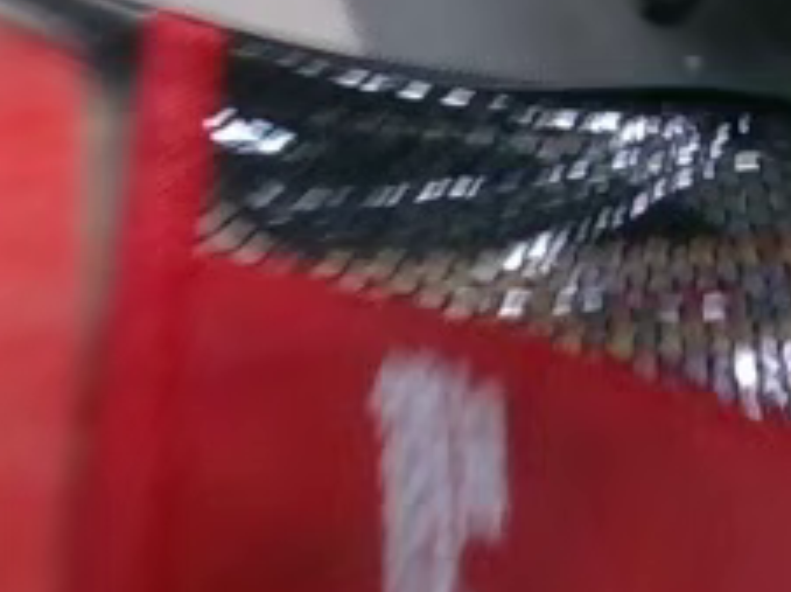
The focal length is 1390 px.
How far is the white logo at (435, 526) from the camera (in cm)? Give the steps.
Physical size ≈ 1.4 cm
Opposite edges: (381, 529), (504, 523)
Apparent size = √((504 - 381)² + (529 - 523)²) = 123 px
Distance = focal length · physical size / apparent size = 1390 · 1.4 / 123 = 15.8 cm
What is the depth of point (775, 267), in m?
0.185
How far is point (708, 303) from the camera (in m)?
0.182
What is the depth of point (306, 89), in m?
0.203
